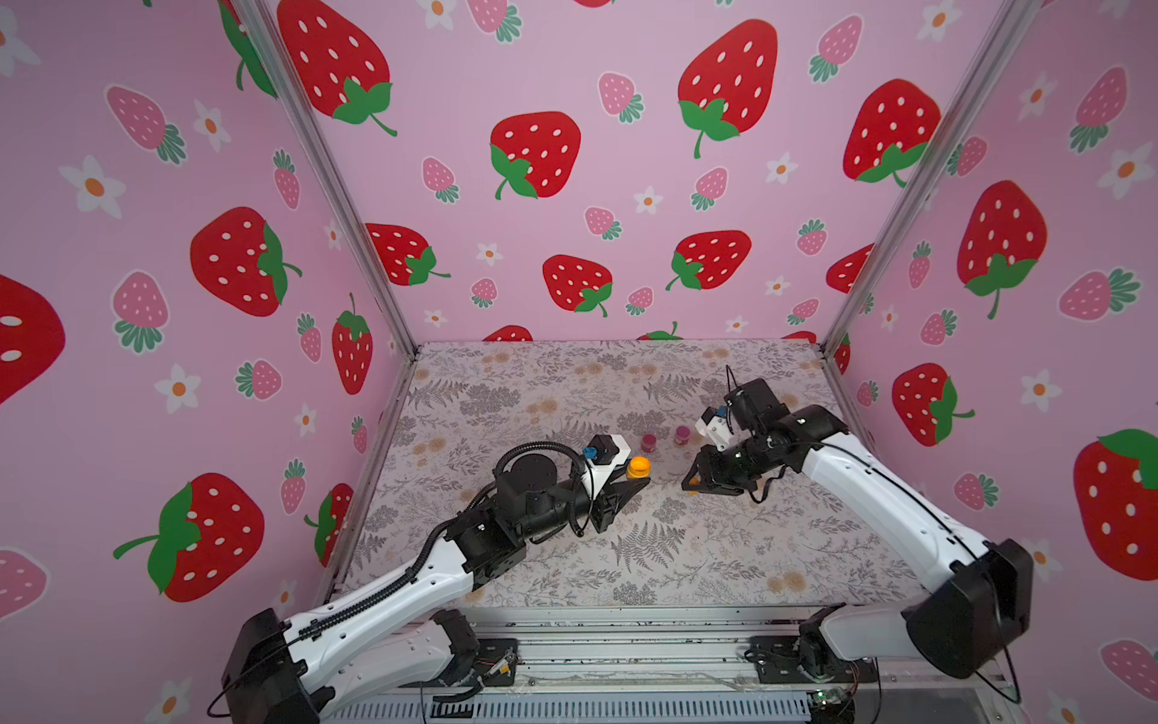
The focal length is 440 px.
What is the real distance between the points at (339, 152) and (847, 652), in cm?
121.7
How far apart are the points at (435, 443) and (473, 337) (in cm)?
34.0
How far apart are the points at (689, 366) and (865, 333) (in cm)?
45.7
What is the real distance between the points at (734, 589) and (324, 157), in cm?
114.0
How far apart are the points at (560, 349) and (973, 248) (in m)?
0.913
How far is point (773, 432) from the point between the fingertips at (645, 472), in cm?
19.7
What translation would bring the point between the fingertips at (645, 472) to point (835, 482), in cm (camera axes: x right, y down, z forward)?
21.0, -1.5, -14.6
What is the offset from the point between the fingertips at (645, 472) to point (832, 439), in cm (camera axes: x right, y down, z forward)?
21.6, -6.4, -12.9
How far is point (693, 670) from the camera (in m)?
0.749
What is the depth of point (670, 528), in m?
0.905
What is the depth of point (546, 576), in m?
0.850
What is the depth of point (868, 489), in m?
0.489
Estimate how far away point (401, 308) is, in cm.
116.4
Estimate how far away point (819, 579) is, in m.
0.844
